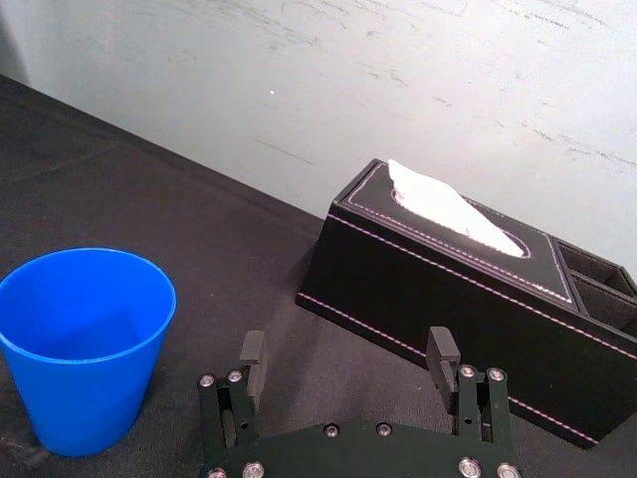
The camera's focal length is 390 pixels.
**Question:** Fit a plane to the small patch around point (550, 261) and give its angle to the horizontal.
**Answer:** 0°

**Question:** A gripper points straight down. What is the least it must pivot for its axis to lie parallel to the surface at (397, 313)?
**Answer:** 1°

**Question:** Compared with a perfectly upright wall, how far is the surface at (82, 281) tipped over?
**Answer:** 6°

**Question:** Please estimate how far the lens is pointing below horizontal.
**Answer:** 31°

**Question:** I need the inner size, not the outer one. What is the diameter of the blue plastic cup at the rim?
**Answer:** 2.4 in

